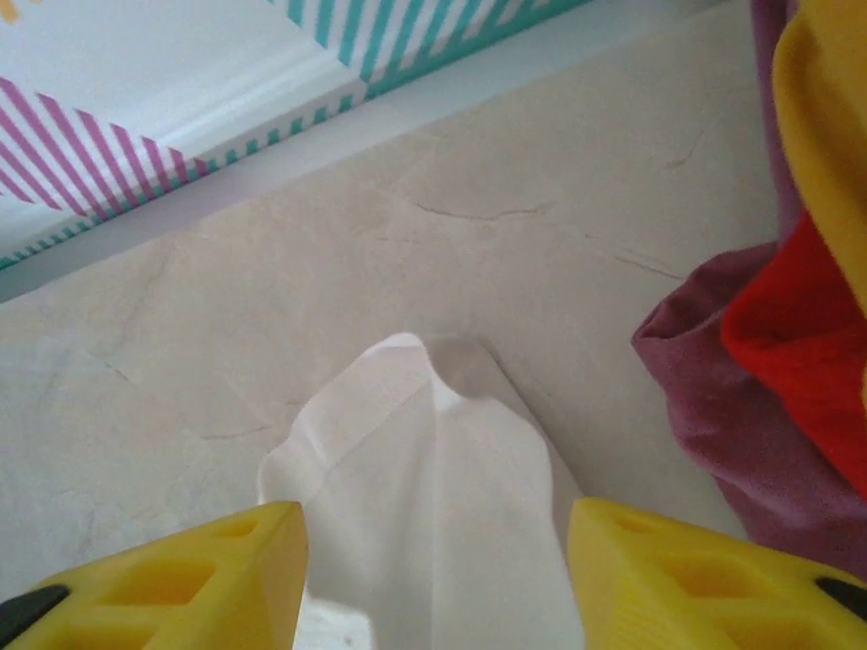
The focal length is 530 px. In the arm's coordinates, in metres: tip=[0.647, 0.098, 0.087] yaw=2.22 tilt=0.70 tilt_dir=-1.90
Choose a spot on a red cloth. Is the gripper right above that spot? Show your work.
Red cloth: pixel (799, 352)
Where the gripper would land: (528, 473)
Error right in the picture: about 0.060 m
Error up in the picture: about 0.029 m
Picture right, in the arm's axes = (cos(yaw), sin(yaw)) = (cos(2.22), sin(2.22)) = (-0.605, 0.797)
Picture up, in the arm's axes = (-sin(yaw), cos(yaw)) = (-0.797, -0.605)
Move = error right * picture right + error up * picture up = 0.060 * (-0.605, 0.797) + 0.029 * (-0.797, -0.605) = (-0.059, 0.030) m
New position = tip + move = (0.647, 0.098) + (-0.059, 0.030) = (0.588, 0.128) m
Distance to move = sqrt((-0.059)^2 + 0.030^2) = 0.066 m
Lined up (within 0.02 m)? 0.066 >= 0.02, so no
